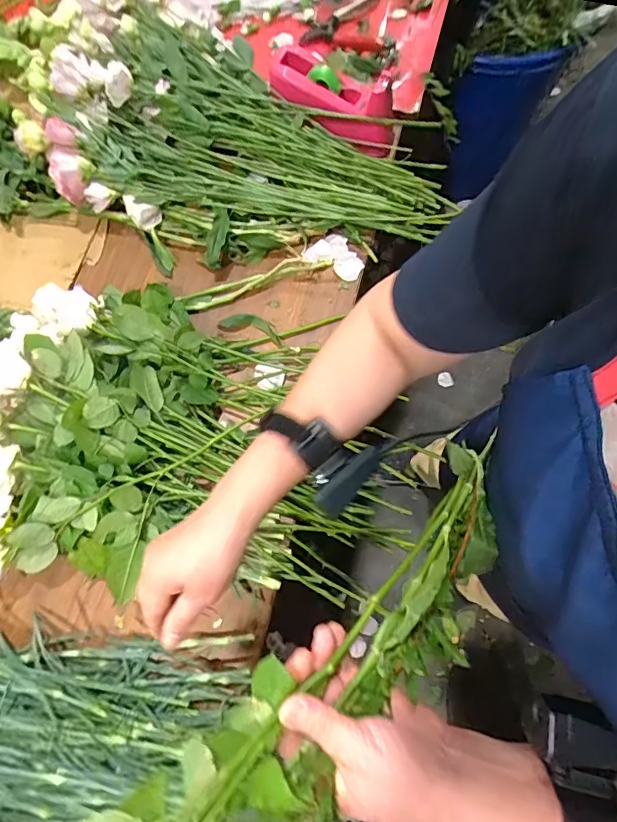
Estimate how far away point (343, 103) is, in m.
0.703
